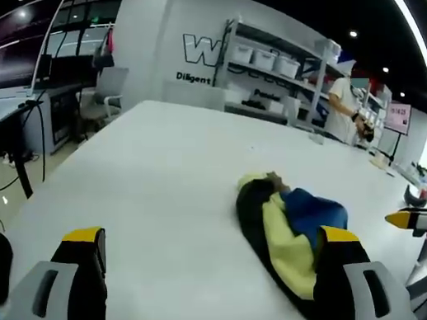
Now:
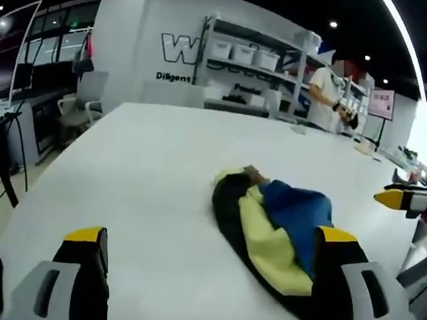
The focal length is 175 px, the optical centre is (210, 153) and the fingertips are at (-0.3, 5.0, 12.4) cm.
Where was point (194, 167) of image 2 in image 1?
[216, 170]
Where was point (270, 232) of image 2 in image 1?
[292, 237]
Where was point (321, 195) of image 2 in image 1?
[338, 205]
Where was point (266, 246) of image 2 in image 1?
[287, 250]
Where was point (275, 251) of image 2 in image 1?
[296, 256]
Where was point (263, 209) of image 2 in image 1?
[284, 216]
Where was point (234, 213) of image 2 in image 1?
[258, 217]
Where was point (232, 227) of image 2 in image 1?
[254, 231]
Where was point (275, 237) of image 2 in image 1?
[296, 243]
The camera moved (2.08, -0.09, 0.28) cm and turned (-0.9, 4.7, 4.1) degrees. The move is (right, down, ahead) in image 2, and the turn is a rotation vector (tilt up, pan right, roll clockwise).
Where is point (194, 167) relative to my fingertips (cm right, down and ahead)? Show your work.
Match in image 1: (216, 170)
Lens distortion: small
Without the rotation = (216, 170) rotated by (0.9, -4.7, -4.1) degrees = (203, 167)
Disparity in x = 203 − 194 = 9 px, too small to triangulate
Depth ≈ 37.9 cm
Right of the camera ≈ -3.6 cm
Down from the camera ≈ 3.1 cm
From the fingertips = (right, down, depth) − fingertips = (-3.6, 3.1, 37.9) − (-0.3, 5.0, 12.4) = (-3.3, -1.9, 25.5) cm
Is that point where the fingertips would close? no
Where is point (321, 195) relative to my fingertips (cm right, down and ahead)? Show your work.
Match in image 1: (338, 205)
Lens distortion: too large to triangulate
Depth ≈ 23.7 cm
Right of the camera ≈ 17.9 cm
Down from the camera ≈ 6.9 cm
From the fingertips = (right, down, depth) − fingertips = (17.9, 6.9, 23.7) − (-0.3, 5.0, 12.4) = (18.2, 1.9, 11.3) cm
Is that point where the fingertips would close? no
